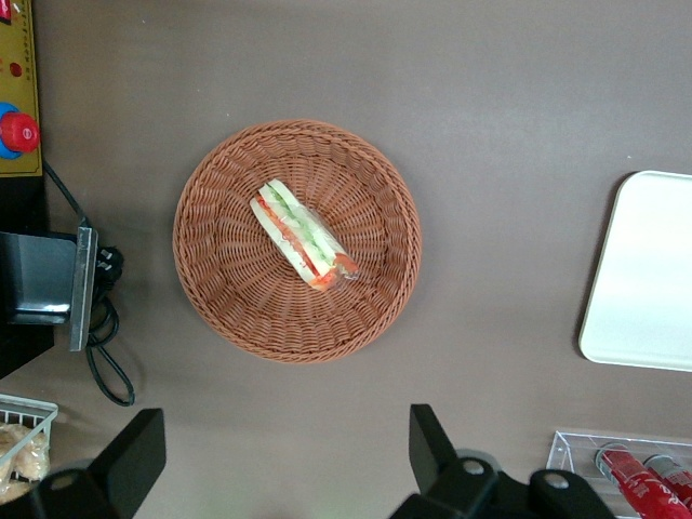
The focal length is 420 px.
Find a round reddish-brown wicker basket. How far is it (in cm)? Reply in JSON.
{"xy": [217, 270], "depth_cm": 54.0}
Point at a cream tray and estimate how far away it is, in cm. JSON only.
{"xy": [644, 270], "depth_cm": 56.2}
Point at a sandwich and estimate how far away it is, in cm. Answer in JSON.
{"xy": [304, 235], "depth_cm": 44.2}
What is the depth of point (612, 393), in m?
0.607
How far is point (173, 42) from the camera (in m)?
0.493
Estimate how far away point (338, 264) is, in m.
0.431
